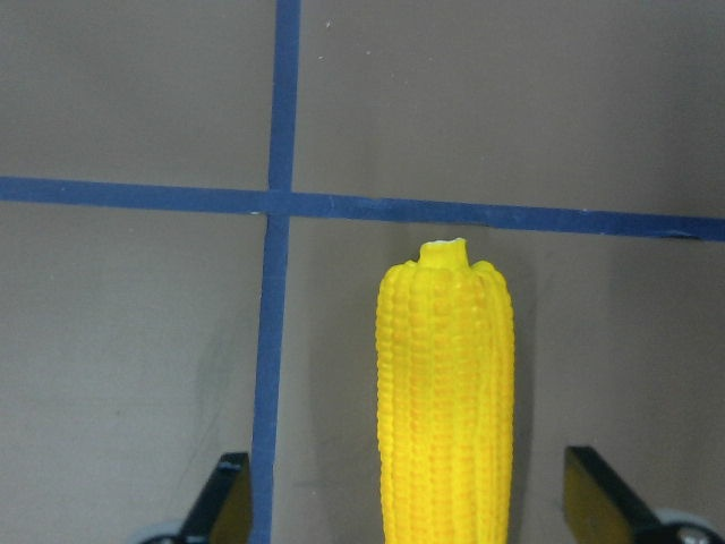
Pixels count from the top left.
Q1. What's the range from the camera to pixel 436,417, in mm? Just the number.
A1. 181

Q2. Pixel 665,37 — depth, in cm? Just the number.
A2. 21.8

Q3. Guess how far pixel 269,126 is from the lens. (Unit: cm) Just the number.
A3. 21.6

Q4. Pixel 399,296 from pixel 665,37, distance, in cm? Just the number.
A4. 15.9

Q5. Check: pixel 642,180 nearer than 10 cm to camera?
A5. no

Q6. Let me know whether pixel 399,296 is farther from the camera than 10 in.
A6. no

